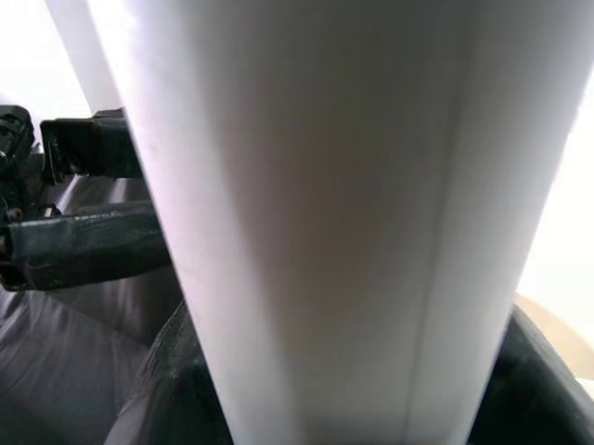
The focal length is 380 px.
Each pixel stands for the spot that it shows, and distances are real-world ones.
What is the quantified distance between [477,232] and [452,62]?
0.079ft

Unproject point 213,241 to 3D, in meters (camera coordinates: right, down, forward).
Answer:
(-0.012, 0.003, 0.054)

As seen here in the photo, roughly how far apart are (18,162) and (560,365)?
0.564 ft

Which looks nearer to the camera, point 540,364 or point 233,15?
point 233,15

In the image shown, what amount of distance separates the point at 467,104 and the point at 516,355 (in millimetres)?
44

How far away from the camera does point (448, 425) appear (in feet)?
0.20

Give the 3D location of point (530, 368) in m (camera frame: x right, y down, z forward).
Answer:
(0.038, 0.025, 0.061)

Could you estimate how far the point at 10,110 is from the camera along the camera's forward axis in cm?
14.6

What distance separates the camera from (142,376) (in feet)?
0.20

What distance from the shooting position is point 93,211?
0.11 meters

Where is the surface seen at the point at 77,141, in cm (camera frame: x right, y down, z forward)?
(-10.2, -3.5, 17.1)

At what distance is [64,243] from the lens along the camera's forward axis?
109mm

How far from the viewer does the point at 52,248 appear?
0.356 ft

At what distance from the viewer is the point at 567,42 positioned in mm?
44

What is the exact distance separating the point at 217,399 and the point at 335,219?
0.126ft

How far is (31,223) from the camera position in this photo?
11.0 centimetres

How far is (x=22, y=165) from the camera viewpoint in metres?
0.14

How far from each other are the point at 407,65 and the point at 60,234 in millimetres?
109
